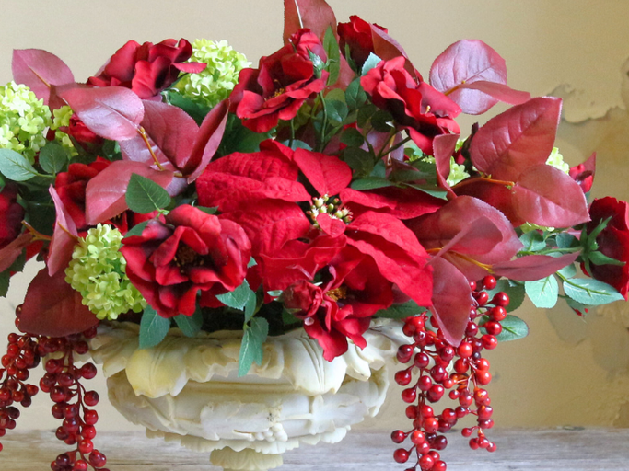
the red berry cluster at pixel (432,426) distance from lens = 1.3m
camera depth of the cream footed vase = 1.4m
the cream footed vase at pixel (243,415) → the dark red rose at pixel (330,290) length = 0.2m
